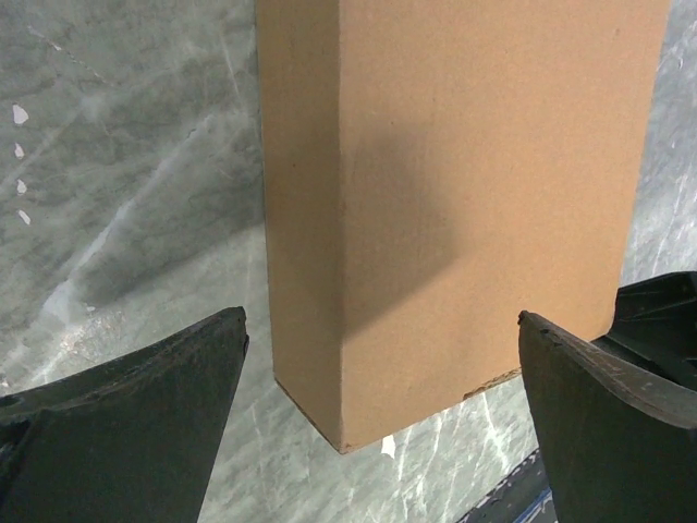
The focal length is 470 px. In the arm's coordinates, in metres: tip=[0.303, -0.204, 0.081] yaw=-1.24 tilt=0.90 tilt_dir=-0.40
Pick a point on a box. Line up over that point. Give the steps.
Box: at (456, 109)
Where the gripper would land: (361, 310)
Gap right in the image ≈ 0.036 m
Gap up in the image ≈ 0.065 m
Image right, in the arm's axes = (cos(yaw), sin(yaw)) = (cos(-1.24), sin(-1.24)) = (0.325, -0.946)
Image up, in the arm's axes = (-sin(yaw), cos(yaw)) = (0.946, 0.325)
Move = gap right * image right + gap up * image up = 0.036 * (0.325, -0.946) + 0.065 * (0.946, 0.325) = (0.073, -0.013) m
New position = tip + move = (0.303, -0.204) + (0.073, -0.013) = (0.376, -0.217) m
Length of the move = sqrt(0.073^2 + (-0.013)^2) = 0.074 m
Lined up already (within 0.02 m)? 0.074 >= 0.02, so no
